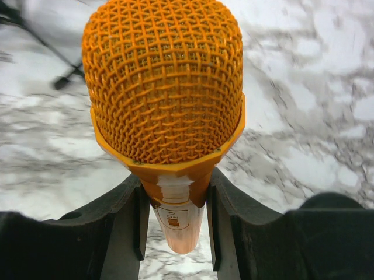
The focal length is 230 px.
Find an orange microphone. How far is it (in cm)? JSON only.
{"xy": [163, 81], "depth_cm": 6.3}
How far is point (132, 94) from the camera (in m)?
0.064
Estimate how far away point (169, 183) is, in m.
0.087
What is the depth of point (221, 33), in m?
0.065
